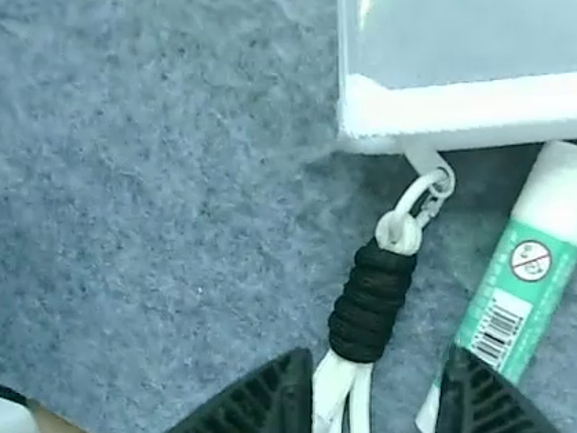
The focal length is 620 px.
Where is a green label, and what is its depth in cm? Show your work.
Location: (526, 276)
Edge pixels: (480, 283), (550, 316)
Size in the image = √((550 - 480)² + (316 - 283)²) = 77 px
Actual size ≈ 1.9 cm
Distance = focal length · actual size / size in the image = 620 · 1.9 / 77 = 15.3 cm
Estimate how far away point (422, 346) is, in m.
0.176
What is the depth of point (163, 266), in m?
0.195
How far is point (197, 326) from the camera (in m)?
0.193
